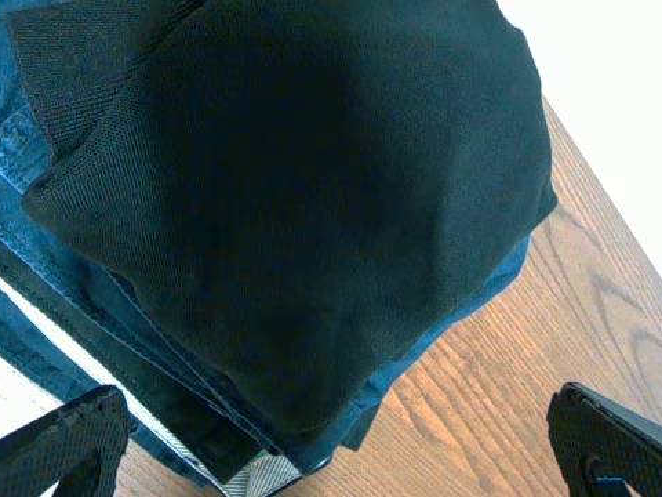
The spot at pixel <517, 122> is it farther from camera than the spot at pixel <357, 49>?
yes
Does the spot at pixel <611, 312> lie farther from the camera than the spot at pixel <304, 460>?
yes
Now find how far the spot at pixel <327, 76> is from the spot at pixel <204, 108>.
approx. 4.3 cm
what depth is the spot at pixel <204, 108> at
approx. 14.3 cm
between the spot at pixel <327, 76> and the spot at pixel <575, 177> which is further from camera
the spot at pixel <575, 177>
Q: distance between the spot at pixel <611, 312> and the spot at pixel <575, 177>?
approx. 15.7 cm
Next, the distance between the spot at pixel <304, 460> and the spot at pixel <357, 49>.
approx. 17.4 cm
